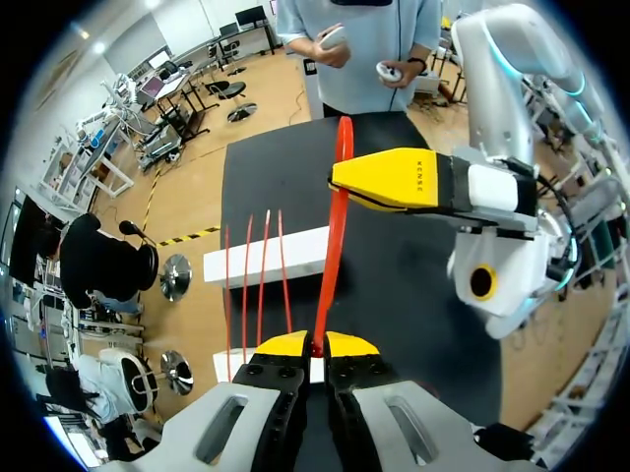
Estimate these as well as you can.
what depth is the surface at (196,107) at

about 87.4 in

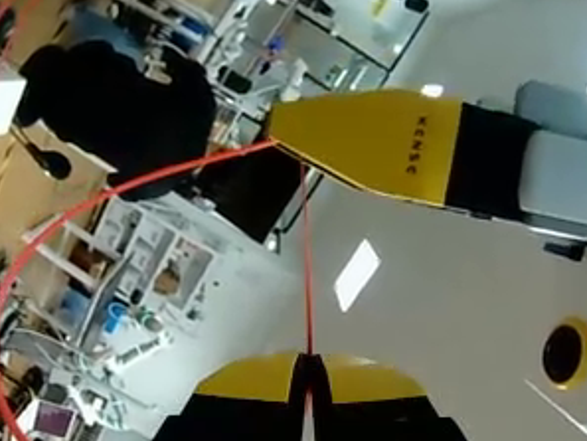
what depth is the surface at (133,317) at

about 111.7 in

